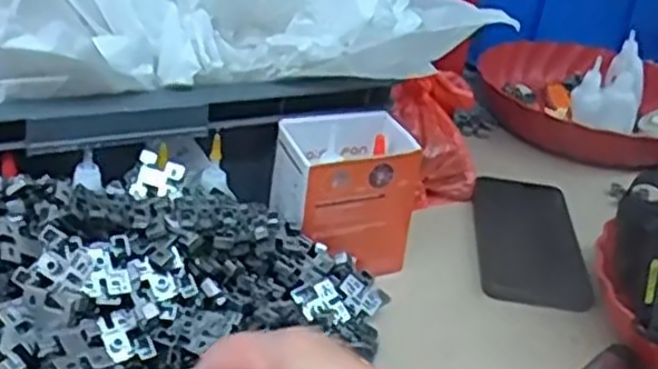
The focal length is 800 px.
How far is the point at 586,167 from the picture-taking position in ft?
2.527

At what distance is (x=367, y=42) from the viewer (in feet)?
1.706

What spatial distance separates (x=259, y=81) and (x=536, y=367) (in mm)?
260

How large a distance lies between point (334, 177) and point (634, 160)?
376 mm

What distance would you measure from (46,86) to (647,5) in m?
0.813

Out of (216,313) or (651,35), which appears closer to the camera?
(216,313)

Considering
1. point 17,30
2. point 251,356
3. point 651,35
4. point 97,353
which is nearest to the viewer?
point 251,356

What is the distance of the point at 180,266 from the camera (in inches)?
17.54

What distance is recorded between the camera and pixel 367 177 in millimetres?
520

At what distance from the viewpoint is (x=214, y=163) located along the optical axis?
54.4cm

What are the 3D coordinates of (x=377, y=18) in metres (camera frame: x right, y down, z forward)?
(0.031, -0.105, 0.502)

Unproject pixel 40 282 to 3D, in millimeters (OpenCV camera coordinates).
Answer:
(-142, 48, 395)

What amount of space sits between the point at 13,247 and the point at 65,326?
0.054 meters

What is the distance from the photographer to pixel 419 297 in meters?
0.548

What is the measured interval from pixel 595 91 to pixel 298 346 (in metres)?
0.550

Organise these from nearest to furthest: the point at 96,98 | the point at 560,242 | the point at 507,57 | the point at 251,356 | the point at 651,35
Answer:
the point at 251,356 < the point at 96,98 < the point at 560,242 < the point at 507,57 < the point at 651,35

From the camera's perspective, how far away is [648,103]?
2.889 feet

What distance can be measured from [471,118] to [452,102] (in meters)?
0.071

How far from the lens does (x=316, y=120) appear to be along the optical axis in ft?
1.788

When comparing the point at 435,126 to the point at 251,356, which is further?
the point at 435,126

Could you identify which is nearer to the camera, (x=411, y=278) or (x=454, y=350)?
(x=454, y=350)

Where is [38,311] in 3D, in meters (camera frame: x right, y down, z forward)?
(-0.140, 0.062, 0.388)

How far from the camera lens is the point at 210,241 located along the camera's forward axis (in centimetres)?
46.0
